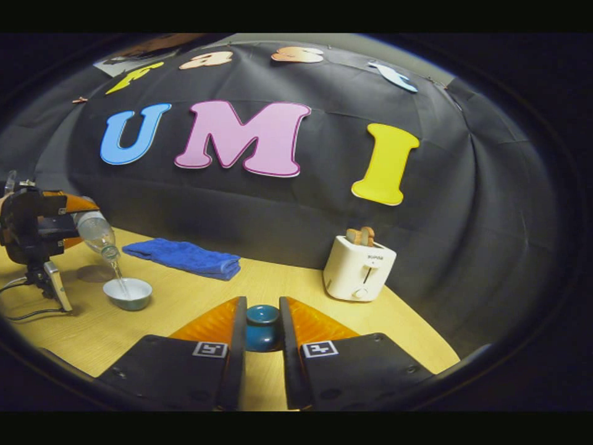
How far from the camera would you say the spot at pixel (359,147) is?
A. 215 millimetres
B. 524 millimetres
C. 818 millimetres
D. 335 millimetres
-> B.
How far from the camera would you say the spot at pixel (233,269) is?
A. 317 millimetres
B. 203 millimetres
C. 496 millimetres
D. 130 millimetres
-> C.
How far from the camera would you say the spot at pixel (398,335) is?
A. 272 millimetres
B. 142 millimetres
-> A.
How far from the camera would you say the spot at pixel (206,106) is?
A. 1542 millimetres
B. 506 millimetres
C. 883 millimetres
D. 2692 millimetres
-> B.
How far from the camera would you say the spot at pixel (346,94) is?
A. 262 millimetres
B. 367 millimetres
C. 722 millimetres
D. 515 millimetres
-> D.
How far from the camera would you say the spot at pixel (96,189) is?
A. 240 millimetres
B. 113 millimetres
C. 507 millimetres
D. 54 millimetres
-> C.
